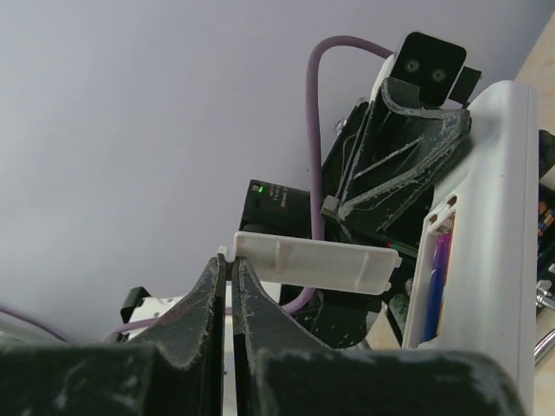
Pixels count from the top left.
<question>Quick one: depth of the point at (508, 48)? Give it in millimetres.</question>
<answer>748 mm</answer>
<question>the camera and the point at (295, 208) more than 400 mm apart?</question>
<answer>no</answer>
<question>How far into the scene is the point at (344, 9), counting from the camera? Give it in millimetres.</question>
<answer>704 mm</answer>
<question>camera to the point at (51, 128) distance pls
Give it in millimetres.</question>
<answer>701 mm</answer>
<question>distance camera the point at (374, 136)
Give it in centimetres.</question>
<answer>23.5 cm</answer>
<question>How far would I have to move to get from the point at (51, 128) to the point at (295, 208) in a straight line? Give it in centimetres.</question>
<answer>59.6 cm</answer>
